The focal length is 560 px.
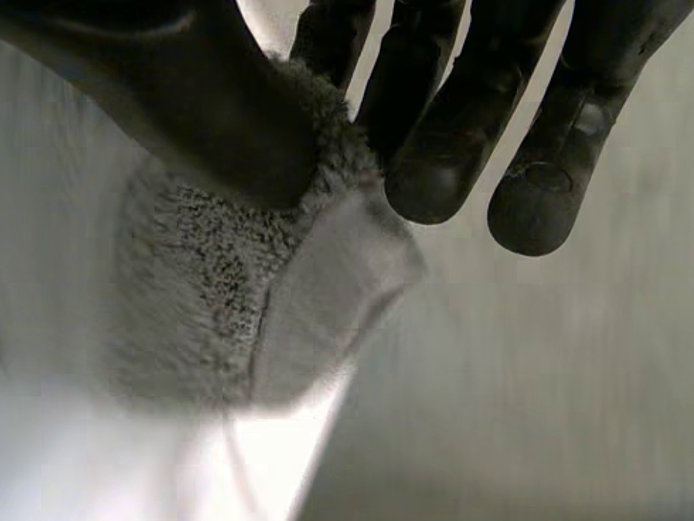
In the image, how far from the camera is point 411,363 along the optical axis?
2.428 ft

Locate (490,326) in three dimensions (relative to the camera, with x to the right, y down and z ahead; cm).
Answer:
(17.8, 8.2, 69.2)

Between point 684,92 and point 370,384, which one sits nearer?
point 684,92

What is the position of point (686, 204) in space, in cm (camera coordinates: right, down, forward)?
(35.1, -5.8, 56.9)

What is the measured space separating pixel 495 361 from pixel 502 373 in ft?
0.063

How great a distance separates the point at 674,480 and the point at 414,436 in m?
0.345

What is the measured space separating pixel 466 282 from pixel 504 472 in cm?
30.5

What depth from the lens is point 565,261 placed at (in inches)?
24.80

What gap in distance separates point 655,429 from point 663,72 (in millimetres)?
440

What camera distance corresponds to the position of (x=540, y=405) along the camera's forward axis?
0.725 metres

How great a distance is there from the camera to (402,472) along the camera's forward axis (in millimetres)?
828

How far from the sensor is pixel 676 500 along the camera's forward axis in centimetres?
73.7

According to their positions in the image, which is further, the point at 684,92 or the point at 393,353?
the point at 393,353

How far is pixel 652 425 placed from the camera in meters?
0.696

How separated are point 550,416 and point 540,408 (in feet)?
0.062

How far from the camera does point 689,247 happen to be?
588 mm

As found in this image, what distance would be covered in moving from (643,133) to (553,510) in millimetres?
546

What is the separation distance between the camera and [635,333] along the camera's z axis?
0.648 m

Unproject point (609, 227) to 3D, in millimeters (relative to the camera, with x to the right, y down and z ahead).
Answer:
(285, -36, 599)

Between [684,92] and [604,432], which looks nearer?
[684,92]

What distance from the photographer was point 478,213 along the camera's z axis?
24.89 inches
